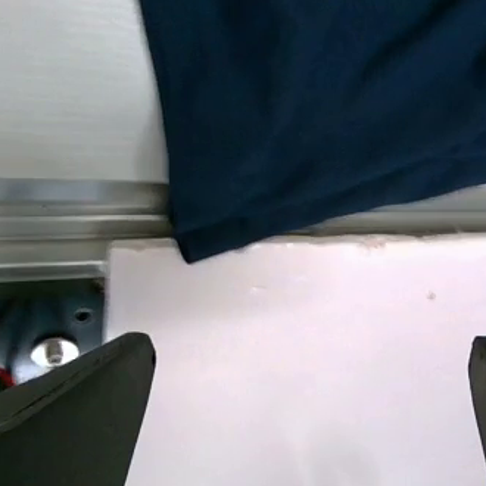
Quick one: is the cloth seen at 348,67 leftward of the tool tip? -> no
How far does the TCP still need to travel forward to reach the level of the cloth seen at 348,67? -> ~13.9 cm
